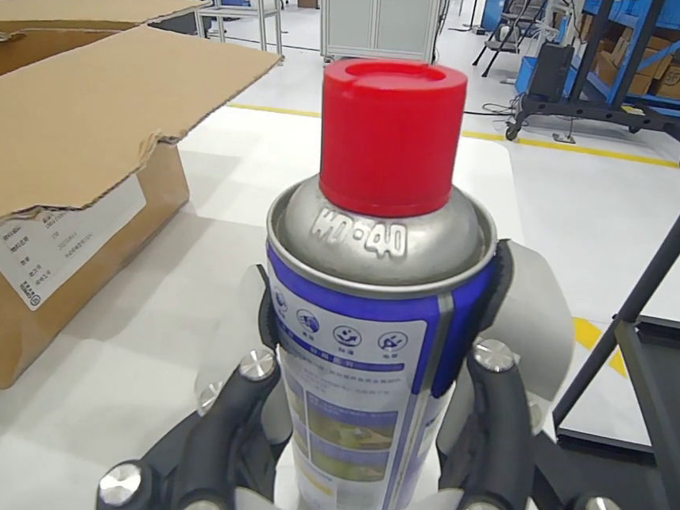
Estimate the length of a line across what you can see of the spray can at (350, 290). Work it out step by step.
Physical size ≈ 5.3 cm
Opposite edges: (271, 290), (487, 290)
Size in the image = 487 - 271 = 216 px
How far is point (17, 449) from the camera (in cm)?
20.1
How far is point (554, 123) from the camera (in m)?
2.473
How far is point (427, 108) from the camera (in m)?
0.074
